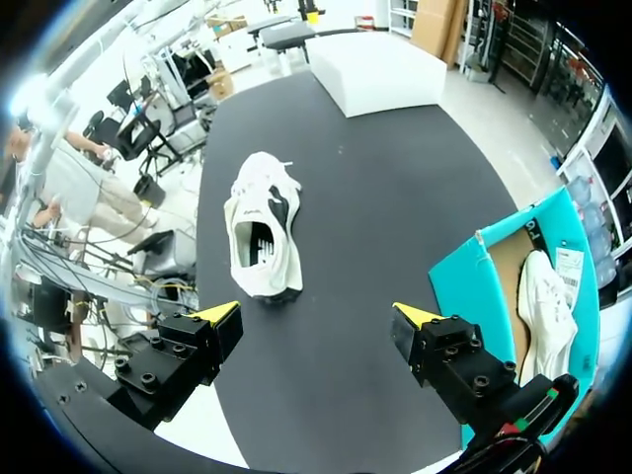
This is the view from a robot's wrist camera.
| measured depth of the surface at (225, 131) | 0.54 metres |
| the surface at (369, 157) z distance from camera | 0.41 metres |
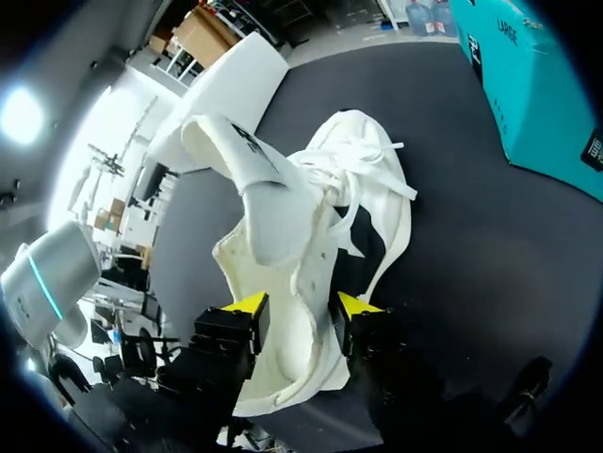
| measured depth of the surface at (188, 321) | 0.32 metres |
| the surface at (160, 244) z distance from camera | 0.52 metres |
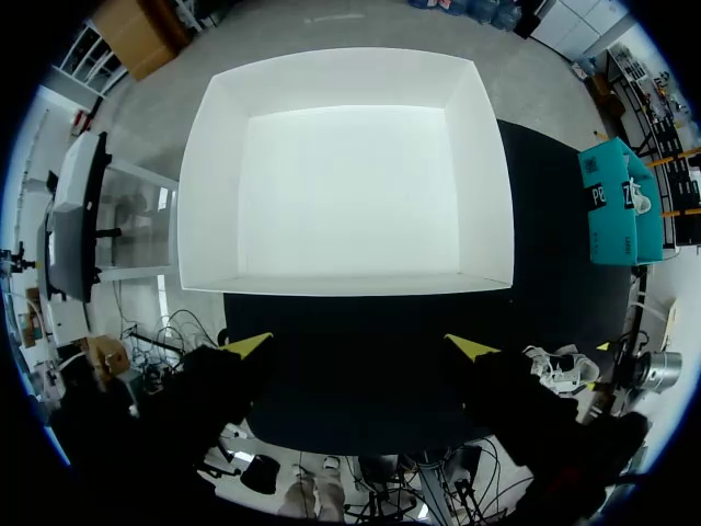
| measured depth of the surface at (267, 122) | 0.35 metres |
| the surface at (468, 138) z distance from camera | 0.28 metres |
